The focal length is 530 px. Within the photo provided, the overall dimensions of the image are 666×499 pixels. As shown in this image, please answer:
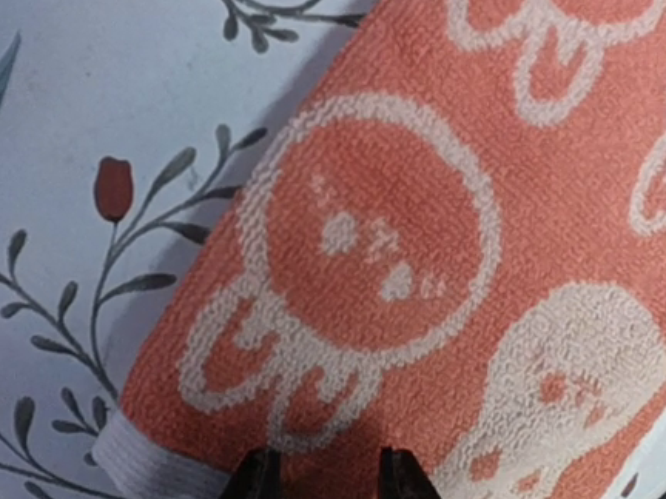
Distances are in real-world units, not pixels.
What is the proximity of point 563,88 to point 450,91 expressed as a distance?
25 millimetres

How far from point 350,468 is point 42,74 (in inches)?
3.75

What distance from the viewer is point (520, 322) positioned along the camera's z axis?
3.99 inches

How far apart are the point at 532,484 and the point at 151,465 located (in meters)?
0.09

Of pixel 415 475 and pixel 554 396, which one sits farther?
pixel 554 396

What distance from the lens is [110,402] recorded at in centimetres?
9.4

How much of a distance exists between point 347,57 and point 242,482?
7.5cm

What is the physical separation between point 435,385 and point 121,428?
0.203ft

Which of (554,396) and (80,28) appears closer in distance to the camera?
(80,28)

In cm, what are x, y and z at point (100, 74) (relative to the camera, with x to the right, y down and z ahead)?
(-4.1, -3.0, 8.2)

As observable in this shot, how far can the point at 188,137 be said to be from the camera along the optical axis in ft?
0.29

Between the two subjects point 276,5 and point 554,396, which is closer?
point 276,5

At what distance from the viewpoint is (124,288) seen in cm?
9.0

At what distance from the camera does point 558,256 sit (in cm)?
10.1

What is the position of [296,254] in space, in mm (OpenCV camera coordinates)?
(-6, 1, 91)

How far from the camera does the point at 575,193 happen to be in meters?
0.10

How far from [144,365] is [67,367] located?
0.02 meters

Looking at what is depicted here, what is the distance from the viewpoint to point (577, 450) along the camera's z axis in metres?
0.11

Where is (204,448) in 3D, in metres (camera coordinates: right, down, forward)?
(-0.024, 0.039, 0.095)

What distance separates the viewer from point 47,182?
0.08 metres

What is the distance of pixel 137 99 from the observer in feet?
0.28
